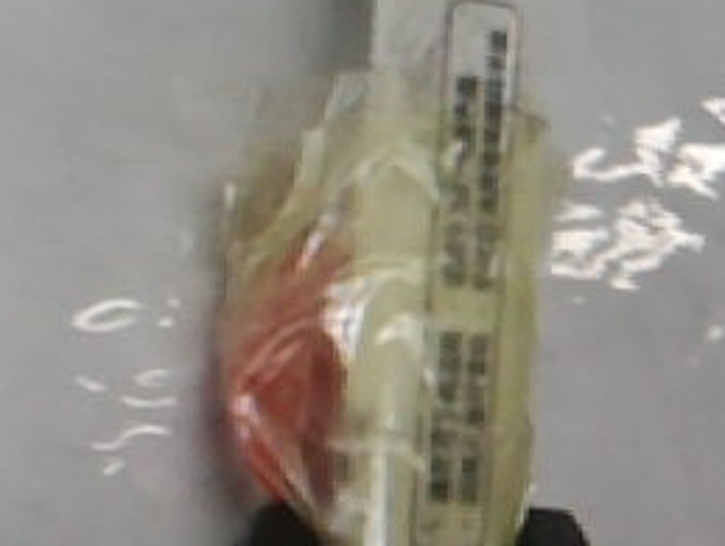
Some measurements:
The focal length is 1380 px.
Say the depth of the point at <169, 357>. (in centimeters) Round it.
12

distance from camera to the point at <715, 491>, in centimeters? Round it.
15

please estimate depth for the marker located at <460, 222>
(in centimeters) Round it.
10

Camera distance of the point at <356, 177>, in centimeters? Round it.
10

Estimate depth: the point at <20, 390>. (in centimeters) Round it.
12

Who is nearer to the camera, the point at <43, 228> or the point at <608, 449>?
point at <43, 228>

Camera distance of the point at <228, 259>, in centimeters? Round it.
11

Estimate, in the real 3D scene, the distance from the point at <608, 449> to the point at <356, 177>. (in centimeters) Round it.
5

